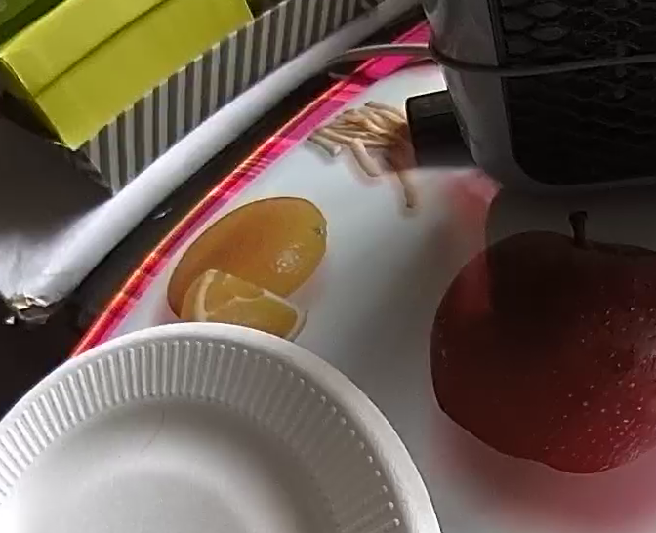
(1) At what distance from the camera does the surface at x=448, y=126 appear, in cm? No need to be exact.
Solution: about 23 cm
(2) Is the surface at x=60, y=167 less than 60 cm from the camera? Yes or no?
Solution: yes
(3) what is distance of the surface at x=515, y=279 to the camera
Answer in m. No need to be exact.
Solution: about 0.18 m
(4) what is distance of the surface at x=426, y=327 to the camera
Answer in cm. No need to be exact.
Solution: about 18 cm
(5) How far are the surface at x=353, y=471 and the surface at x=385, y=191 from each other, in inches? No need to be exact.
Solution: about 5 in
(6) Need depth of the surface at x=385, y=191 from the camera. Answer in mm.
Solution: about 224 mm
